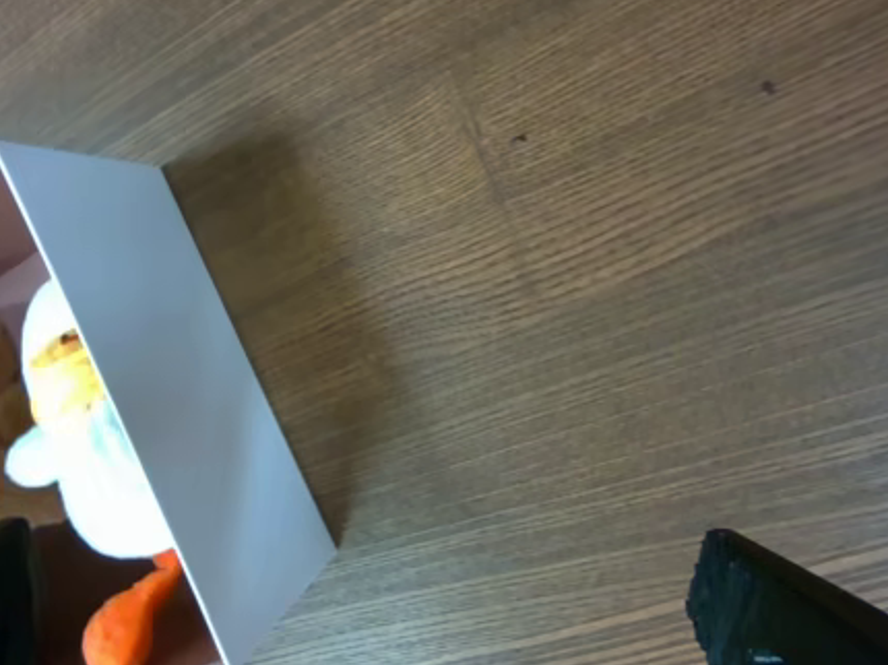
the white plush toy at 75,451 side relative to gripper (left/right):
left
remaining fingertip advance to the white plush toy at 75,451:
13 centimeters
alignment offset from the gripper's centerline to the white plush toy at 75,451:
left 11 centimeters, down 8 centimeters
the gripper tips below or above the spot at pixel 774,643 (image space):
above
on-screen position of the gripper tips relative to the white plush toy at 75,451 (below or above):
below
